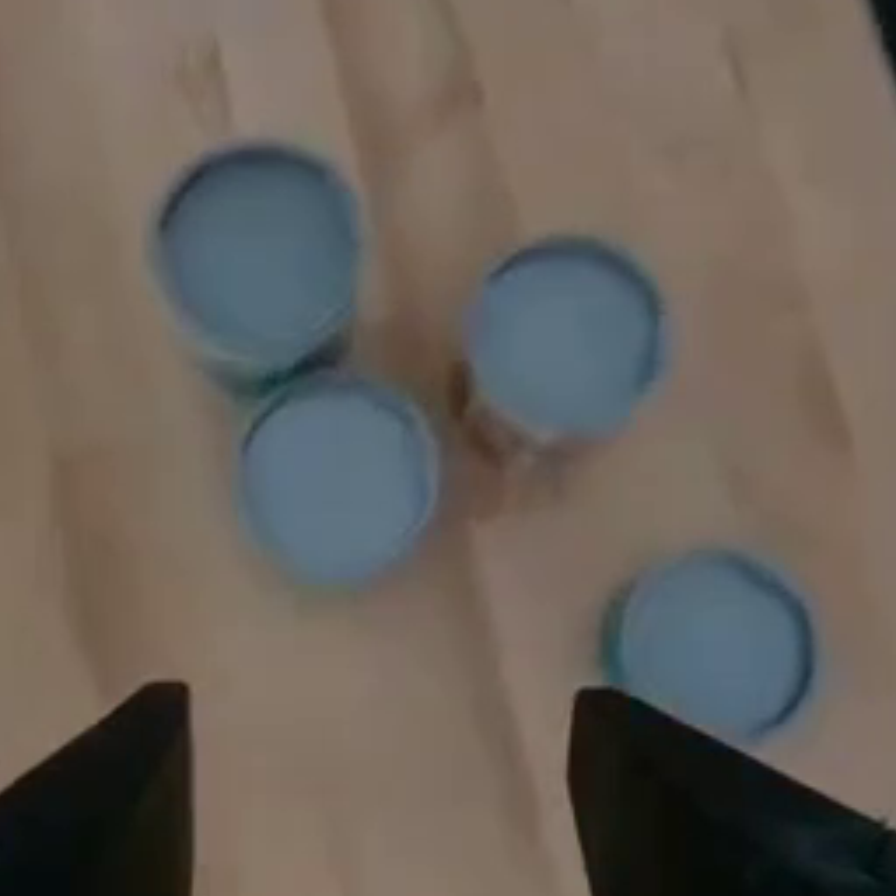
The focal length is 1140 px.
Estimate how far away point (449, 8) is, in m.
0.43
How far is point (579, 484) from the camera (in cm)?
40.1
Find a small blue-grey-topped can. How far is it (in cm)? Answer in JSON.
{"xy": [260, 229], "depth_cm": 33.8}
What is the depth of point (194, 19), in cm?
43.2
